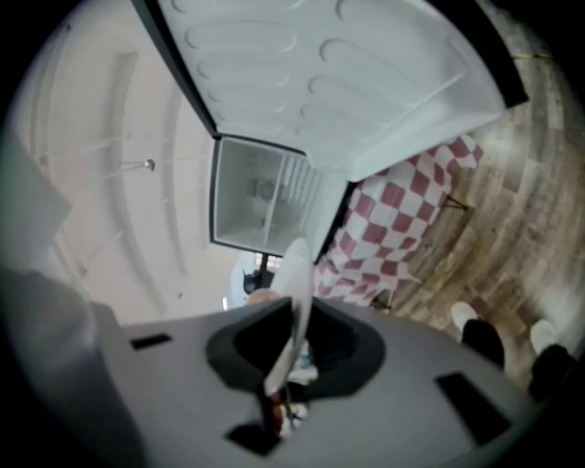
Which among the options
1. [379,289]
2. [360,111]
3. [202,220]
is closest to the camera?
[360,111]

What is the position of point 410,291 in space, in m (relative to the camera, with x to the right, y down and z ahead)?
(0.799, 0.419, 0.743)

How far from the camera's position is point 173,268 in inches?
112.32

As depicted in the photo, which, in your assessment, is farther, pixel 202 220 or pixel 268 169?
pixel 202 220

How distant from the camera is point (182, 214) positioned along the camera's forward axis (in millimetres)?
2980

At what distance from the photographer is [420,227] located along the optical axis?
0.398m

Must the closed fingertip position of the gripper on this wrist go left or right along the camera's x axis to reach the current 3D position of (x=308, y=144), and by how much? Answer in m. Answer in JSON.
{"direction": "right", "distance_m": 0.038}

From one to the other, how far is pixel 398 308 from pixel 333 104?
1207 millimetres

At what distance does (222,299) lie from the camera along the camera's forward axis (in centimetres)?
384.9

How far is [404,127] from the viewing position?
148 millimetres

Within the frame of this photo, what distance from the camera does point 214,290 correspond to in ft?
12.105

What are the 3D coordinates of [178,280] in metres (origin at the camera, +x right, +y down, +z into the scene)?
(-3.134, 1.335, 2.946)

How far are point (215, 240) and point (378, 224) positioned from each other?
58.0 centimetres

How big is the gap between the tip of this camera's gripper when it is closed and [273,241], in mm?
484

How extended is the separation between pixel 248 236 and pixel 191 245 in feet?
12.554

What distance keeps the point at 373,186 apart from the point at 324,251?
0.311 meters

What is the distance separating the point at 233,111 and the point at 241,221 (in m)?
0.476

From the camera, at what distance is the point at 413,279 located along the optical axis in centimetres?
48.0

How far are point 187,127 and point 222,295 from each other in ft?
15.296

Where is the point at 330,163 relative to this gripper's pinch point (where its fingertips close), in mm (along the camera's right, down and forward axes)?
(91, -214, 199)

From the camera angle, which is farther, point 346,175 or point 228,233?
point 228,233

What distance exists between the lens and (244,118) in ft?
0.777

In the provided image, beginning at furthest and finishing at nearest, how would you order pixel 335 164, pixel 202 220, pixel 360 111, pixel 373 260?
pixel 202 220 → pixel 373 260 → pixel 335 164 → pixel 360 111

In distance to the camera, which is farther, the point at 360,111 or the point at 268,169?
the point at 268,169

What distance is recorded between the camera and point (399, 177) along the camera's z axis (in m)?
0.312

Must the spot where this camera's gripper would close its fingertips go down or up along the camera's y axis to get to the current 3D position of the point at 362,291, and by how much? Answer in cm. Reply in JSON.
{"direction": "down", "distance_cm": 21.8}

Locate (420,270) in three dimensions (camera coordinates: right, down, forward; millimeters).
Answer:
(838, 266, 721)
